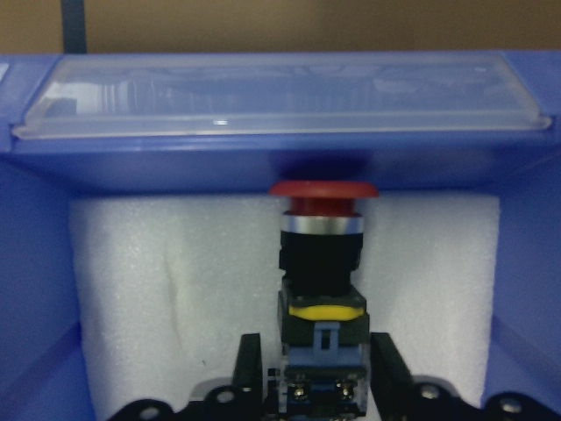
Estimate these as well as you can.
How far is the surface at (x=101, y=402) to the surface at (x=221, y=97)?
[A] 2.8 inches [B] 10.6 inches [C] 5.4 inches
C
Is the gap between the camera and the surface at (x=71, y=260) smaller than 10 inches?
[A] Yes [B] No
A
Camera-to-surface at (x=480, y=360) range?
[A] 13.6 inches [B] 6.9 inches
B
How far is the surface at (x=256, y=195) from the surface at (x=71, y=260)?
[A] 4.9 inches [B] 3.1 inches
B
Report the point-to-point distance between the surface at (x=543, y=111) and the surface at (x=320, y=386).
[A] 2.2 inches [B] 8.9 inches [C] 4.4 inches [D] 1.1 inches
C
